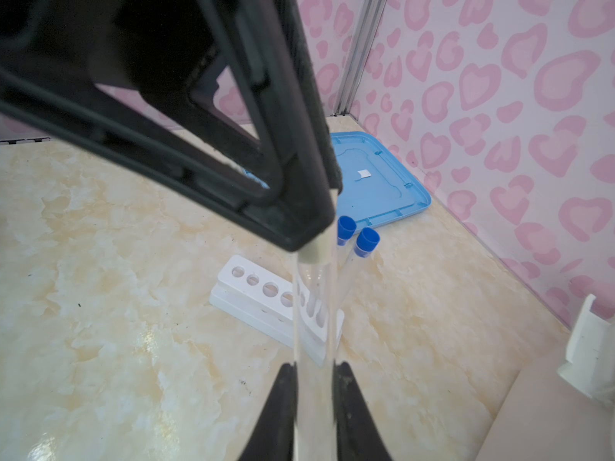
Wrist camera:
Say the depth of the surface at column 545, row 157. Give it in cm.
40.6

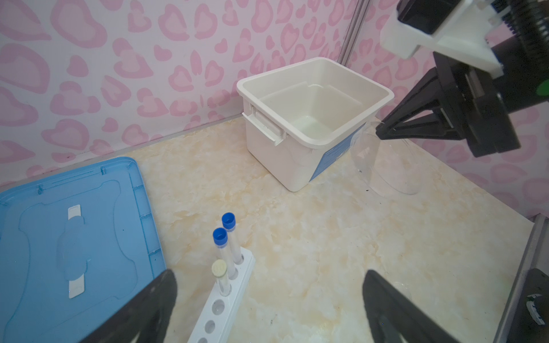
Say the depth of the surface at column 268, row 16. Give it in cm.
52.2

